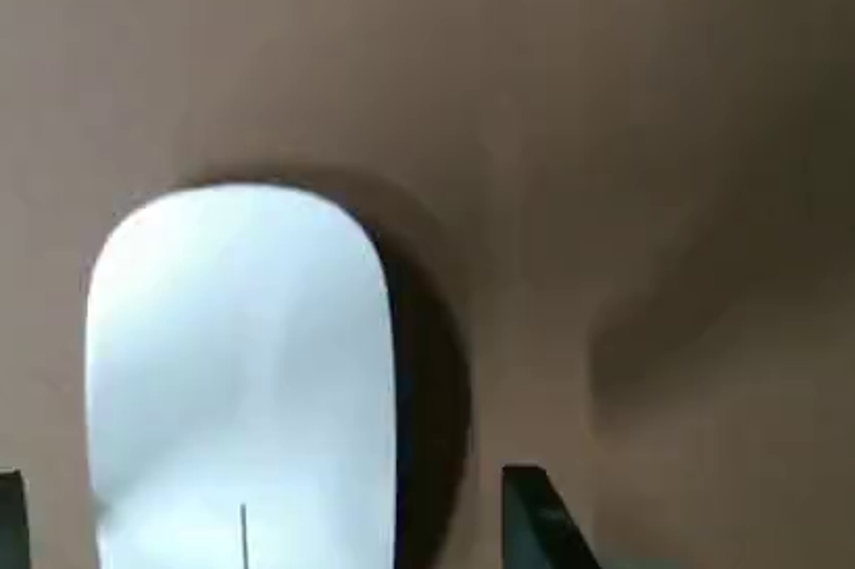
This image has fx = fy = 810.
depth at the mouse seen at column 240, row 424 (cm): 15
